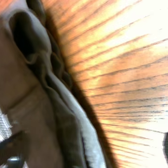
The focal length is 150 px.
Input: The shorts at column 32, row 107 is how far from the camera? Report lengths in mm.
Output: ~134 millimeters
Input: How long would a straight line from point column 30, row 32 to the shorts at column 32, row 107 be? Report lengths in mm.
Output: ~69 millimeters
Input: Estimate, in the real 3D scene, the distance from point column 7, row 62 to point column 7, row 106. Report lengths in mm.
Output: ~33 millimeters
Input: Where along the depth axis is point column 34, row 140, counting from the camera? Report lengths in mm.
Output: ~132 millimeters
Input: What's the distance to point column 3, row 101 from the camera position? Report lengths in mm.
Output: ~111 millimeters
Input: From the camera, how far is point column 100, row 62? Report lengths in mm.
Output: ~129 millimeters
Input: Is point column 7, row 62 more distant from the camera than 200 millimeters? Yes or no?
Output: No
